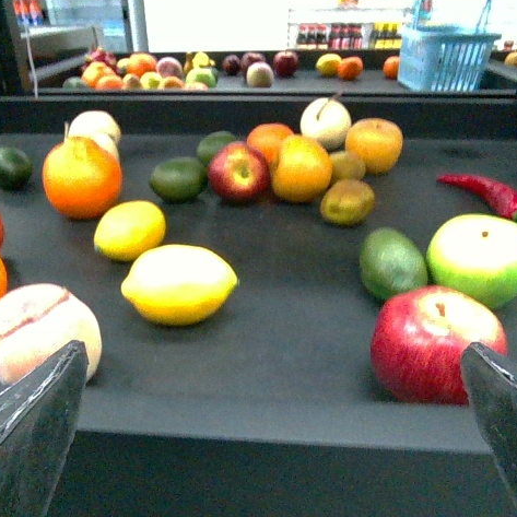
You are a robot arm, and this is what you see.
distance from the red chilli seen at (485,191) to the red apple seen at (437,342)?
43.4cm
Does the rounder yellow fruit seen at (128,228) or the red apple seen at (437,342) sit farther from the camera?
The rounder yellow fruit
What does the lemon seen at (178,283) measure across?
8.3cm
